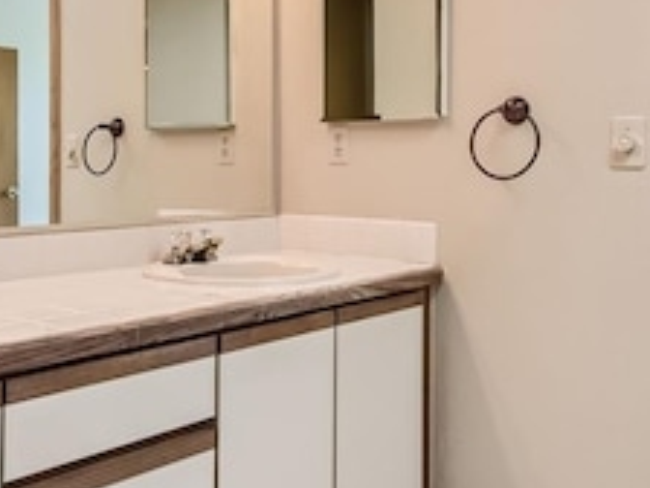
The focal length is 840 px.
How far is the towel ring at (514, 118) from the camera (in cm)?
206.8
